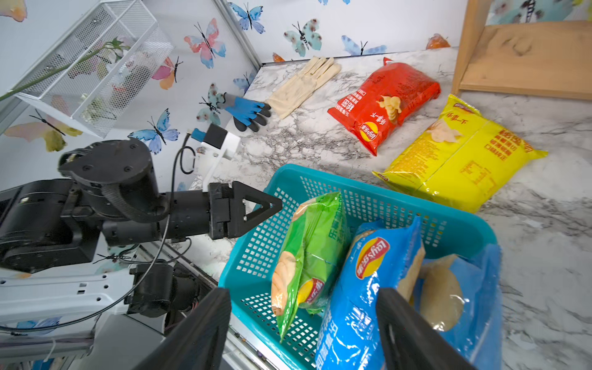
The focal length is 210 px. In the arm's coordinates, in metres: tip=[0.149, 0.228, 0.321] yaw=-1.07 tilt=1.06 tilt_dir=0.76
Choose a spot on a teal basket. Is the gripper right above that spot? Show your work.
Teal basket: pixel (455, 232)
Spot straight below the gripper: (348, 309)
Gap right in the picture ≈ 0.128 m
Gap up in the picture ≈ 0.091 m
Picture right, in the arm's axes = (cos(yaw), sin(yaw)) = (cos(-1.07), sin(-1.07)) = (0.480, -0.877)
Picture up, in the arm's axes = (-sin(yaw), cos(yaw)) = (0.877, 0.480)
Move = gap right × picture right + gap up × picture up = 0.128 × (0.480, -0.877) + 0.091 × (0.877, 0.480) = (0.141, -0.069) m
Target = tip + move = (0.149, 0.228) + (0.141, -0.069) = (0.290, 0.159) m
Distance to move = √(0.141² + (-0.069)²) = 0.157 m
Lined up (within 0.02 m)? 0.157 ≥ 0.02, so no
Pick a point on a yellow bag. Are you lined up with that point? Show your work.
Yellow bag: pixel (465, 156)
Spot straight below the gripper: (348, 309)
Gap right in the picture ≈ 0.180 m
Gap up in the picture ≈ 0.204 m
Picture right, in the arm's axes = (cos(yaw), sin(yaw)) = (cos(-1.07), sin(-1.07)) = (0.480, -0.877)
Picture up, in the arm's axes = (-sin(yaw), cos(yaw)) = (0.877, 0.480)
Move = gap right × picture right + gap up × picture up = 0.180 × (0.480, -0.877) + 0.204 × (0.877, 0.480) = (0.265, -0.060) m
Target = tip + move = (0.149, 0.228) + (0.265, -0.060) = (0.414, 0.168) m
Distance to move = √(0.265² + (-0.060)²) = 0.272 m
Lined up (within 0.02 m)? 0.272 ≥ 0.02, so no
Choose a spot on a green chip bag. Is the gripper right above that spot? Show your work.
Green chip bag: pixel (315, 245)
Spot straight below the gripper: (348, 309)
Gap right in the picture ≈ -0.034 m
Gap up in the picture ≈ 0.060 m
Picture right, in the arm's axes = (cos(yaw), sin(yaw)) = (cos(-1.07), sin(-1.07)) = (0.480, -0.877)
Picture up, in the arm's axes = (-sin(yaw), cos(yaw)) = (0.877, 0.480)
Move = gap right × picture right + gap up × picture up = -0.034 × (0.480, -0.877) + 0.060 × (0.877, 0.480) = (0.036, 0.059) m
Target = tip + move = (0.149, 0.228) + (0.036, 0.059) = (0.185, 0.287) m
Distance to move = √(0.036² + 0.059²) = 0.069 m
Lined up (within 0.02 m)? 0.069 ≥ 0.02, so no
